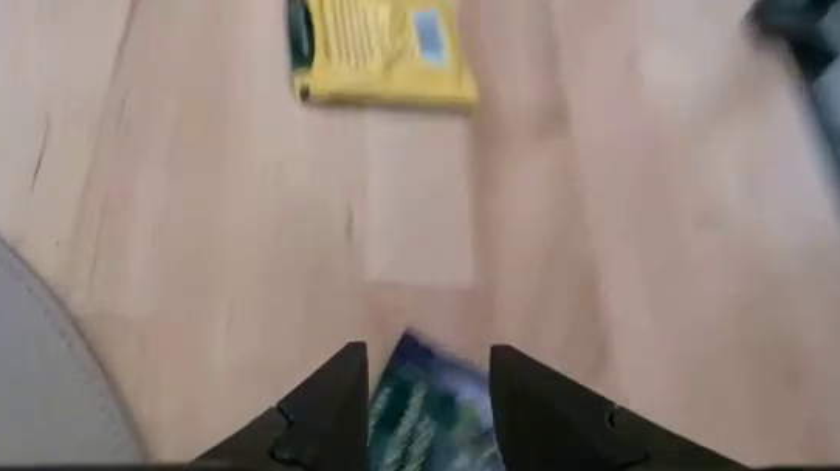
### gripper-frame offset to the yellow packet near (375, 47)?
Left: 15 millimeters; up: 77 millimeters; forward: 134 millimeters

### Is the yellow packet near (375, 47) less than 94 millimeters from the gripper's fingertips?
No

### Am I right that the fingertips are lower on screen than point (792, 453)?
No

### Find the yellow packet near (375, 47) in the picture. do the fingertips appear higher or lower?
Lower

